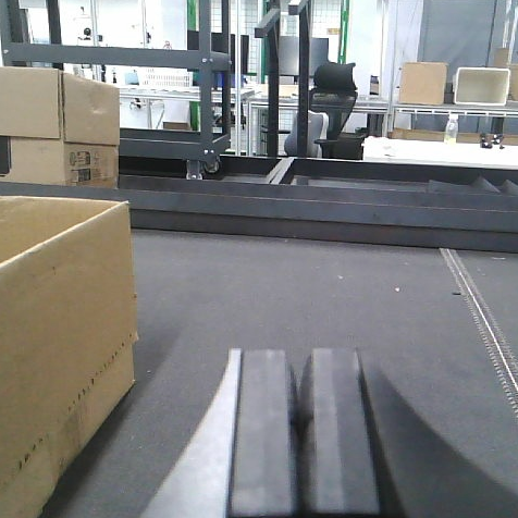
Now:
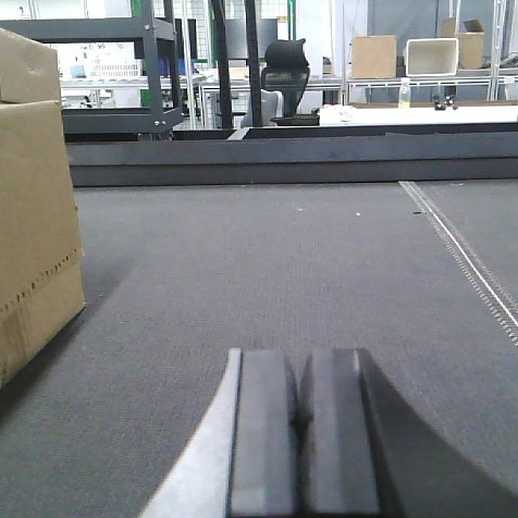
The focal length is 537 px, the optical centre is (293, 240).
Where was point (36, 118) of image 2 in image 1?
[108, 223]
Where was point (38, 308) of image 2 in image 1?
[95, 399]
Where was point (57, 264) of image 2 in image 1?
[114, 354]
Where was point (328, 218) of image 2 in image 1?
[367, 291]
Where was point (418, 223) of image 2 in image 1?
[456, 307]
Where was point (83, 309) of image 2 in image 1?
[132, 387]
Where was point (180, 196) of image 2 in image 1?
[225, 248]
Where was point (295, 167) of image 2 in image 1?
[338, 226]
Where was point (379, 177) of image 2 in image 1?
[420, 243]
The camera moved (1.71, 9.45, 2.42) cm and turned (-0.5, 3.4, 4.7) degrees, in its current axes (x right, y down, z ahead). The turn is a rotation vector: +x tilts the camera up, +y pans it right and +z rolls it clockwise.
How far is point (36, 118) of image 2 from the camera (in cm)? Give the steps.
In image 1: (108, 223)
Lens distortion: small
Without the rotation = (108, 223) rotated by (0.5, -3.4, -4.7) degrees = (71, 235)
Parallax in y = 235 − 118 = 117 px
Pixels from centre = 235 − 240 = -5 px
Depth = (focal length × move down − pixels from centre × move ahead) ÷ parallax = (537 × 9.45 − (-5) × 2.42) ÷ 117 = (5074.65 − (-12.1)) ÷ 117 = 5086.75 ÷ 117 = 43.5 cm
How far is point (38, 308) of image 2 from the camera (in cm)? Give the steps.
In image 1: (95, 399)
Lens distortion: small
Without the rotation = (95, 399) rotated by (0.5, -3.4, -4.7) degrees = (73, 415)
Parallax in y = 415 − 308 = 107 px
Pixels from centre = 415 − 240 = 175 px
Depth = (focal length × move down − pixels from centre × move ahead) ÷ parallax = (537 × 9.45 − 175 × 2.42) ÷ 107 = (5074.65 − 423.5) ÷ 107 = 4651.15 ÷ 107 = 43.5 cm
